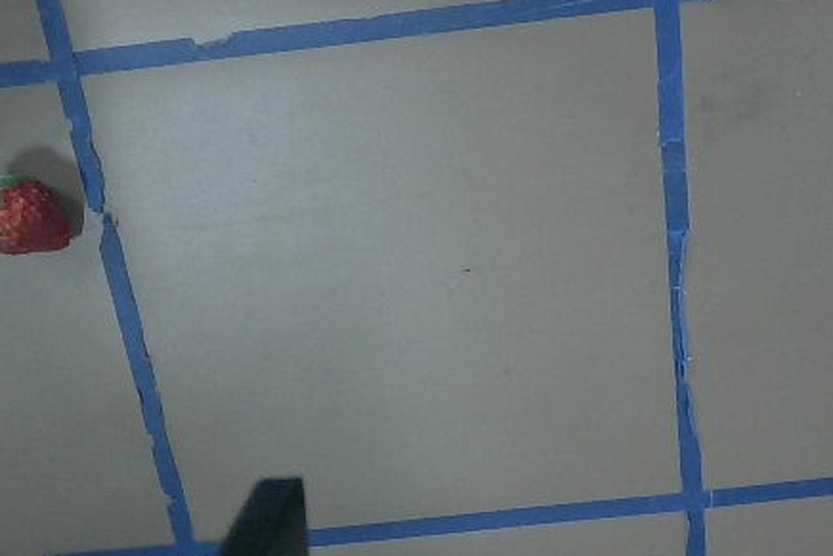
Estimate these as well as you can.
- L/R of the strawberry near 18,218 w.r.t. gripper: left
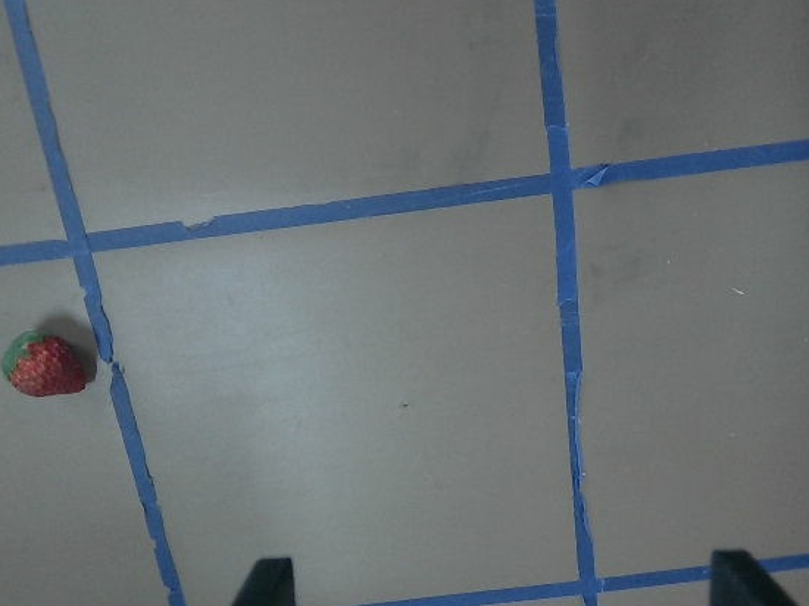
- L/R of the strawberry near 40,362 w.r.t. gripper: left
